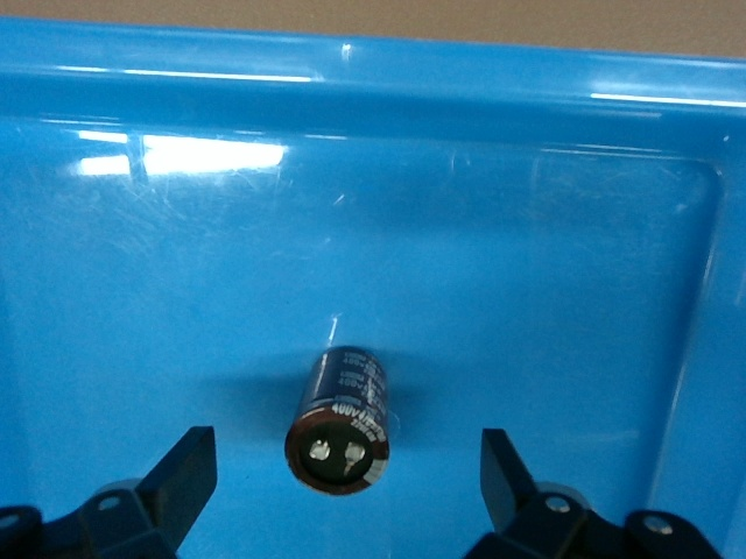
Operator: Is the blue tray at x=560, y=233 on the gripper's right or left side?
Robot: Right.
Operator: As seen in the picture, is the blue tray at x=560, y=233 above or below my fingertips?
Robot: Above.
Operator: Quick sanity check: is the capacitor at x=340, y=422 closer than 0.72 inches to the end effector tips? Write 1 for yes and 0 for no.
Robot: 0
